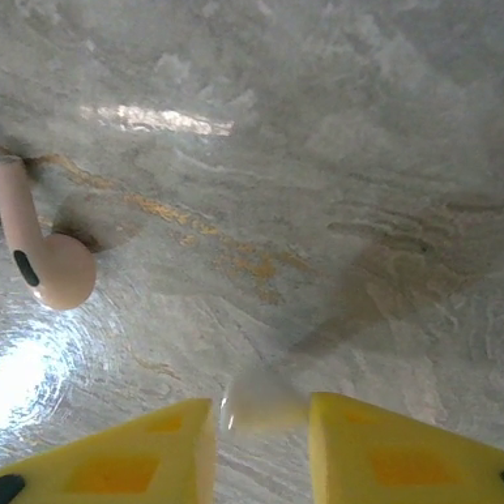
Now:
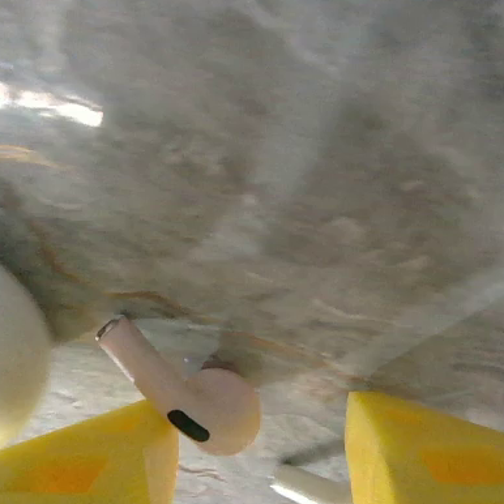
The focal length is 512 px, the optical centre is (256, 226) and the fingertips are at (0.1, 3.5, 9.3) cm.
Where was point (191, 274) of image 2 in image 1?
[75, 132]
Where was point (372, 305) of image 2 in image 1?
[227, 154]
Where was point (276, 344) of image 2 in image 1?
[163, 206]
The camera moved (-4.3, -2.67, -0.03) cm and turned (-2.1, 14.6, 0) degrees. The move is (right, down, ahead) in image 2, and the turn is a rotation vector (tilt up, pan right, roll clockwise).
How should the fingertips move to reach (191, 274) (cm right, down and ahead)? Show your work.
In image 1: (75, 132)
Lens distortion: small
With the camera's turn undone = (75, 132) rotated by (2.1, -14.6, 0) degrees = (-93, 98)
Disparity in x = -93 − 191 = -284 px
Pixels from centre = -93 − 256 = -349 px
Depth = (focal length × move right − pixels from centre × move ahead) ÷ disparity = (512 × (-4.3) − (-349) × (-0.03)) ÷ (-284) = (-2201.6 − 10.47) ÷ (-284) = -2212.07 ÷ (-284) = 7.8 cm
Right of the camera = (x − centre x) × depth ÷ focal length = (191 − 256) × 7.8 ÷ 512 = -1.0 cm
Down from the camera = (y − centre y) × depth ÷ focal length = (274 − 226) × 7.8 ÷ 512 = 0.7 cm
Offset = (right, down, depth) − fingertips = (-1.0, 0.7, 7.8) − (0.1, 3.5, 9.3) = (-1.1, -2.8, -1.5) cm
Between the fingers? no
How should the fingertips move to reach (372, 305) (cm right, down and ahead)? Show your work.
In image 1: (227, 154)
Lens distortion: small
With the camera's turn undone = (227, 154) rotated by (2.1, -14.6, 0) degrees = (91, 131)
Disparity in x = 91 − 372 = -281 px
Pixels from centre = 91 − 256 = -165 px
Depth = (focal length × move right − pixels from centre × move ahead) ÷ disparity = (512 × (-4.3) − (-165) × (-0.03)) ÷ (-281) = (-2201.6 − 4.95) ÷ (-281) = -2206.55 ÷ (-281) = 7.9 cm
Right of the camera = (x − centre x) × depth ÷ focal length = (372 − 256) × 7.9 ÷ 512 = 1.8 cm
Down from the camera = (y − centre y) × depth ÷ focal length = (305 − 226) × 7.9 ÷ 512 = 1.2 cm
Offset = (right, down, depth) − fingertips = (1.8, 1.2, 7.9) − (0.1, 3.5, 9.3) = (1.7, -2.3, -1.4) cm
Between the fingers? no
